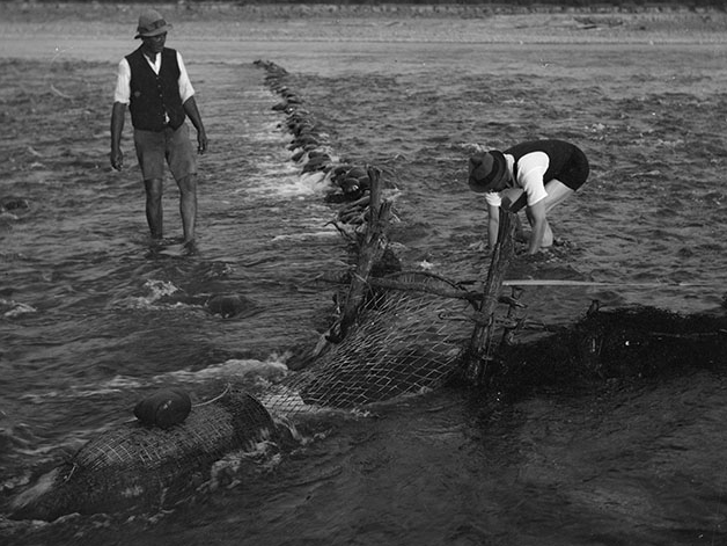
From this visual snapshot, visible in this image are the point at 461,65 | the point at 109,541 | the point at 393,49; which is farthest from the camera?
the point at 393,49

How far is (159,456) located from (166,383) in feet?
4.78

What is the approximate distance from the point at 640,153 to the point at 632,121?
4186 millimetres

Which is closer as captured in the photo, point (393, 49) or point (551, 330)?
point (551, 330)

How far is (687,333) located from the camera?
661 centimetres

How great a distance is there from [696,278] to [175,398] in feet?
17.4

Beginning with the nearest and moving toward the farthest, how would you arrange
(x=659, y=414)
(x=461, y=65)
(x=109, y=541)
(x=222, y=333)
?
(x=109, y=541), (x=659, y=414), (x=222, y=333), (x=461, y=65)

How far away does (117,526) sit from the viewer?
461 centimetres

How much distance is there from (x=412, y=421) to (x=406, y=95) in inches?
760

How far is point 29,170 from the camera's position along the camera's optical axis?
1465 centimetres

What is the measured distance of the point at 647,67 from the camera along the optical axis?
32.1 metres

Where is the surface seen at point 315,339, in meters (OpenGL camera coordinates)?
(-0.37, -0.51, -7.12)

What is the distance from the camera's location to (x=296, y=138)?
55.4ft

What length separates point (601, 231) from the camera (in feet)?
33.6

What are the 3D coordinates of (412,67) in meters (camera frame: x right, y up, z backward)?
(1.71, 7.15, -32.48)

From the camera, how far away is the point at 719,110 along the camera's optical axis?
2055 centimetres

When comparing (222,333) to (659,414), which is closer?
(659,414)

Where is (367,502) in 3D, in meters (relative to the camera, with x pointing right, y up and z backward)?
(0.02, -1.20, -4.89)

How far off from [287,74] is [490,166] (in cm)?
2337

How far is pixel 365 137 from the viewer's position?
17596mm

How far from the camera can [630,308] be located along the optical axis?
718 centimetres

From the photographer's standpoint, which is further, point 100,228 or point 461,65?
point 461,65

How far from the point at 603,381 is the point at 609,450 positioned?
98 cm
